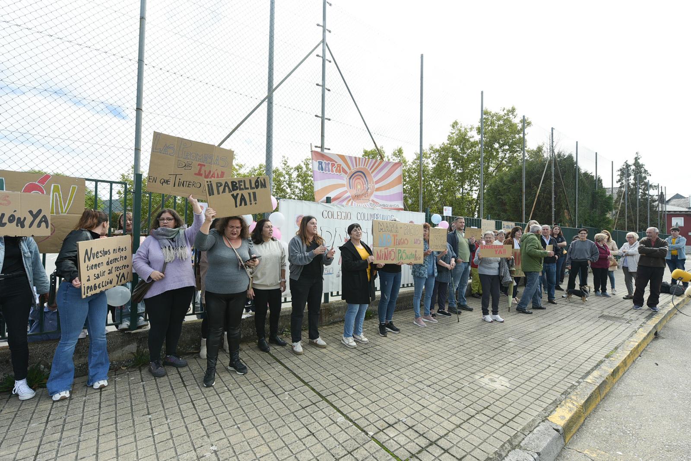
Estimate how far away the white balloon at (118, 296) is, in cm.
353.5
